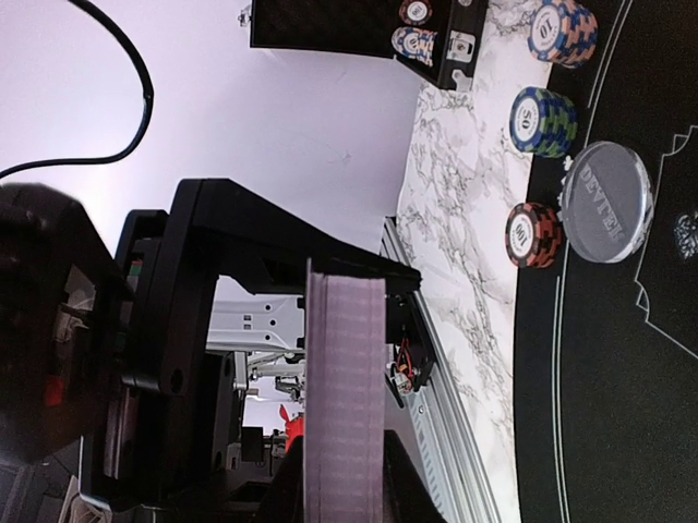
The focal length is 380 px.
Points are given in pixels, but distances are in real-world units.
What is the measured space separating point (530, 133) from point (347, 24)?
38.4 cm

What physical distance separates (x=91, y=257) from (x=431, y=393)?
0.396m

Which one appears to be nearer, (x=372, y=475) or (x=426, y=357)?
(x=372, y=475)

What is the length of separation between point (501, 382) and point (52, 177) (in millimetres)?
812

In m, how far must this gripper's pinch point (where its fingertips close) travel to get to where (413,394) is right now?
0.390

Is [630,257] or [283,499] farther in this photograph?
[630,257]

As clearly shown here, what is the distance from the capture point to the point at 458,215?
1.158ft

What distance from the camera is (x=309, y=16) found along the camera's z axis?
45.0 centimetres

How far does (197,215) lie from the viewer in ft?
0.378

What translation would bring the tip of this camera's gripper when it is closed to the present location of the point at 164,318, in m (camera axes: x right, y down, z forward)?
(-0.052, -0.034, 0.007)

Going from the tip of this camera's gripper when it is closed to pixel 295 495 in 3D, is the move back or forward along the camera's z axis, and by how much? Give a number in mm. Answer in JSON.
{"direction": "back", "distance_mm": 29}

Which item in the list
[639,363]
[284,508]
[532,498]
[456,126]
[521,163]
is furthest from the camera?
[456,126]

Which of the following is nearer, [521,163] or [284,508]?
[284,508]

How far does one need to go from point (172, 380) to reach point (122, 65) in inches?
23.39

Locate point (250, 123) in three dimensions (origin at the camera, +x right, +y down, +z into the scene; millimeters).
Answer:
(-142, -214, 560)

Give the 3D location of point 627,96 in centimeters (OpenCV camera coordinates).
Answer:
(14.0, -7.9, 13.4)

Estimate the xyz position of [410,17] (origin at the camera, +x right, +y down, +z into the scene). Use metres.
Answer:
(0.089, -0.306, 0.406)

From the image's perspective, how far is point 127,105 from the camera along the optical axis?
1.712 feet

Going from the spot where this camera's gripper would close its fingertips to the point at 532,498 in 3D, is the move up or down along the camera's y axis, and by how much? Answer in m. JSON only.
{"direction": "down", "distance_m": 0.102}

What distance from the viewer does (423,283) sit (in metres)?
0.449

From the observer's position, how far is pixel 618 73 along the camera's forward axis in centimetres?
13.7

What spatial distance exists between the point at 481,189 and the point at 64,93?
0.673 m

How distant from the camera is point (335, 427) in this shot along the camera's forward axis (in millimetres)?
72

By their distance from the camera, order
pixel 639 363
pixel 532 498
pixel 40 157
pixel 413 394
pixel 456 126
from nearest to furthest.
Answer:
pixel 639 363
pixel 532 498
pixel 456 126
pixel 413 394
pixel 40 157

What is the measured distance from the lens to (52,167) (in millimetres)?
577

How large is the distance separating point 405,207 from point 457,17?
0.297 meters

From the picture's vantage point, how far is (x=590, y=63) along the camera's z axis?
0.156 m
